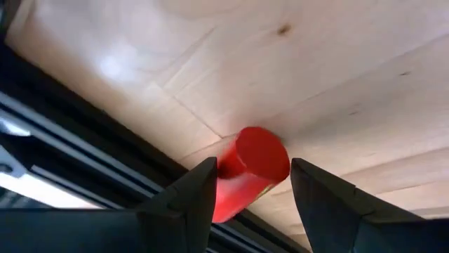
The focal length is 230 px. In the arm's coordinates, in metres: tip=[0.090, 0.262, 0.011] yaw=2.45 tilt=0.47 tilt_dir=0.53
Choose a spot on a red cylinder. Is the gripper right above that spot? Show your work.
Red cylinder: pixel (252, 163)
Spot straight below the gripper: (247, 168)
Offset right in the image ≈ 0.002 m
Offset up in the image ≈ 0.010 m
Image right, in the arm's axes = (cos(yaw), sin(yaw)) = (cos(2.45), sin(2.45)) = (-0.770, 0.638)
Image up, in the arm's axes = (-sin(yaw), cos(yaw)) = (-0.638, -0.770)
Move = offset right × image right + offset up × image up = 0.002 × (-0.770, 0.638) + 0.010 × (-0.638, -0.770) = (-0.008, -0.006) m
Target = tip + move = (0.090, 0.262) + (-0.008, -0.006) = (0.082, 0.256) m
Length of the move = √((-0.008)² + (-0.006)²) = 0.010 m
Lined up (within 0.02 m)? 0.010 < 0.02, so yes
